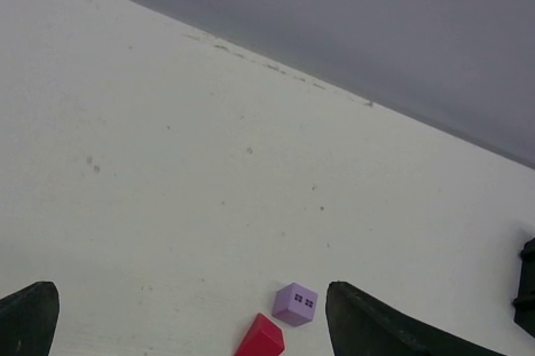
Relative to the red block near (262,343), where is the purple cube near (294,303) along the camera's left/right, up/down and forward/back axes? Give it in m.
right by 0.033 m, up by 0.033 m, forward by 0.023 m
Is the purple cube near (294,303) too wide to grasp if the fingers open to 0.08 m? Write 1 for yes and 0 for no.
0
